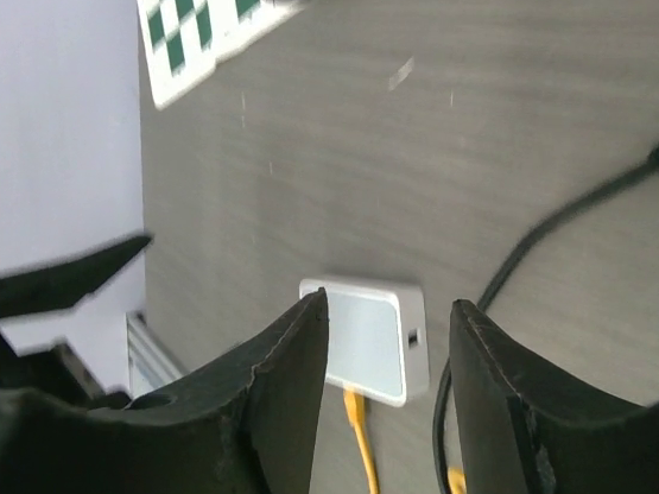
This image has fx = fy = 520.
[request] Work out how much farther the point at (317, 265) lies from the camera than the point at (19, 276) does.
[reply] 95 millimeters
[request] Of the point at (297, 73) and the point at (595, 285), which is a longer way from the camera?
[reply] the point at (297, 73)
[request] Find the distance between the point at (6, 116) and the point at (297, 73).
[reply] 411 millimeters
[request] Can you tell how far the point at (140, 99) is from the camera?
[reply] 629 millimeters
